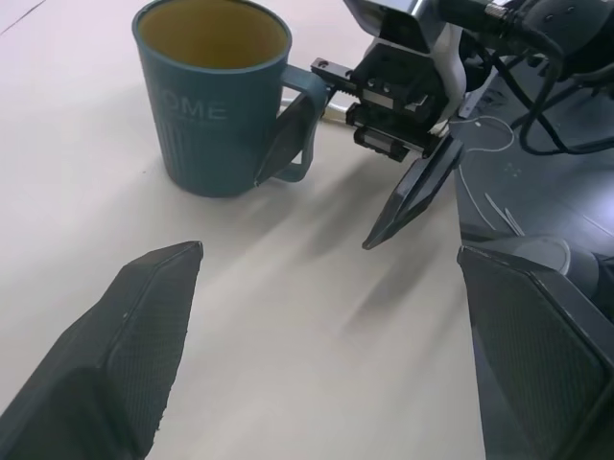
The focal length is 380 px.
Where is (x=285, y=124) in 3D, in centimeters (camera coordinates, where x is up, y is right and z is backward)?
(6.2, -1.2, -21.8)

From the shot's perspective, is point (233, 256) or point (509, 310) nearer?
point (509, 310)

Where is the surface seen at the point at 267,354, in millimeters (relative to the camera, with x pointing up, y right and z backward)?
(-66, -21, -202)

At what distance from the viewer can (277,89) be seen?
20.8 cm

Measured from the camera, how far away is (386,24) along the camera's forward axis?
17.7 centimetres

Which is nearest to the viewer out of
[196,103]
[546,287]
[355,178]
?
[546,287]

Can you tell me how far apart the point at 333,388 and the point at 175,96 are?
17.1 cm

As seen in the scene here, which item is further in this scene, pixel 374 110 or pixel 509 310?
pixel 374 110

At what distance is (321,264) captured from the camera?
23.9cm

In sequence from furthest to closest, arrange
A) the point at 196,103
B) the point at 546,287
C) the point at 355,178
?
the point at 355,178
the point at 196,103
the point at 546,287

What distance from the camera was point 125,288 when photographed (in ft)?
0.225

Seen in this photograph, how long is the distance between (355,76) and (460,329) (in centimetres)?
16.2

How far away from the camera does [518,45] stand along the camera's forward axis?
153mm

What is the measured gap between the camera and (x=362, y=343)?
0.214m

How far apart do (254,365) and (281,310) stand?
3.5cm

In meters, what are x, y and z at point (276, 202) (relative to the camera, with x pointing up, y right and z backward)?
(0.020, -0.021, -0.260)

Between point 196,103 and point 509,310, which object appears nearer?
point 509,310

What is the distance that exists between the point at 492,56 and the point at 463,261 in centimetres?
18.5

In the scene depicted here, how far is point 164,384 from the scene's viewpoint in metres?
0.074

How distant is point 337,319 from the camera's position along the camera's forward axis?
22.0 centimetres

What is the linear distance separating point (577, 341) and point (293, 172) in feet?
0.681

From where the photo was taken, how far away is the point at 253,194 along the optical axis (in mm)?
262

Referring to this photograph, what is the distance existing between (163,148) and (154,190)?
35 mm
